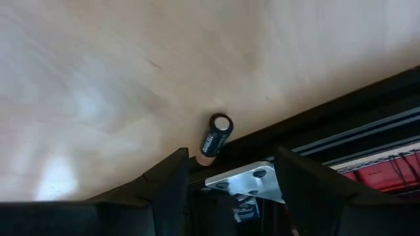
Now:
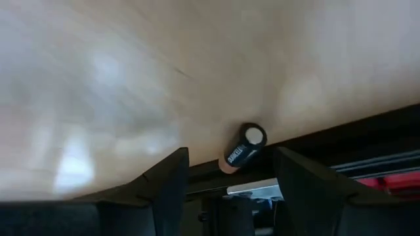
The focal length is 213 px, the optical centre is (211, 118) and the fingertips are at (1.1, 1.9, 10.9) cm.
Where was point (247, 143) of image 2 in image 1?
[217, 130]
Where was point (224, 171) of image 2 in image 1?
[201, 164]
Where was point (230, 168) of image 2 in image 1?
[206, 160]
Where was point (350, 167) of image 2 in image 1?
[311, 149]
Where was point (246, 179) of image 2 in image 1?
[222, 172]
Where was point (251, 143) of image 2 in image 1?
[220, 129]
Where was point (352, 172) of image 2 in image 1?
[320, 157]
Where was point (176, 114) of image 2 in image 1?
[153, 107]
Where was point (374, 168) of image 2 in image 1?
[339, 152]
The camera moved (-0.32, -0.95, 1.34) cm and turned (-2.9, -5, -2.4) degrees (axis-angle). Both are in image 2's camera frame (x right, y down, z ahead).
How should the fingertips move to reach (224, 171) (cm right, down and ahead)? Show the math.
Same point in image 1: (201, 164)
Lens distortion: small
Without the rotation = (201, 164) rotated by (2.9, 5, 2.4) degrees = (218, 153)
Disparity in y = 153 - 171 = -18 px
Pixels from centre = 153 - 118 = 35 px
Depth = (focal length * move down - pixels from centre * move ahead) / disparity = (213 * (-0.95) - 35 * 1.34) / (-18) = (-202.35 - 46.9) / (-18) = -249.25 / (-18) = 13.8 cm
Right of the camera = (x - centre x) * depth / focal length = (224 - 211) * 13.8 / 213 = 0.8 cm
Down from the camera = (y - centre y) * depth / focal length = (171 - 118) * 13.8 / 213 = 3.4 cm
From the fingertips = (right, down, depth) - fingertips = (0.8, 3.4, 13.8) - (1.1, 1.9, 10.9) = (-0.3, 1.5, 2.9) cm
If I closed now, would that point be between the fingertips? no
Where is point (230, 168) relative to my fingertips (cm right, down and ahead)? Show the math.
Same point in image 1: (206, 160)
Lens distortion: small
Without the rotation = (206, 160) rotated by (2.9, 5, 2.4) degrees = (223, 149)
Disparity in y = 149 - 168 = -19 px
Pixels from centre = 149 - 118 = 31 px
Depth = (focal length * move down - pixels from centre * move ahead) / disparity = (213 * (-0.95) - 31 * 1.34) / (-19) = (-202.35 - 41.54) / (-19) = -243.89 / (-19) = 12.8 cm
Right of the camera = (x - centre x) * depth / focal length = (230 - 211) * 12.8 / 213 = 1.1 cm
Down from the camera = (y - centre y) * depth / focal length = (168 - 118) * 12.8 / 213 = 3.0 cm
From the fingertips = (right, down, depth) - fingertips = (1.1, 3.0, 12.8) - (1.1, 1.9, 10.9) = (0.0, 1.1, 1.9) cm
If I closed now, would that point be between the fingertips? maybe
